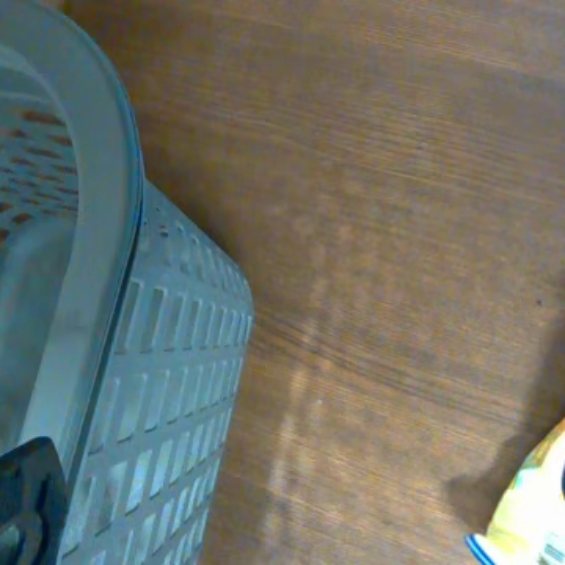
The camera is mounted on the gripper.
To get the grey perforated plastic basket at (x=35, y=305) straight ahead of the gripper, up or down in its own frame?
down

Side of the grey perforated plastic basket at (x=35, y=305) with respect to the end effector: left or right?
left

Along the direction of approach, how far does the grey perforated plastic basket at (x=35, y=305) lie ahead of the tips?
approx. 31.1 cm

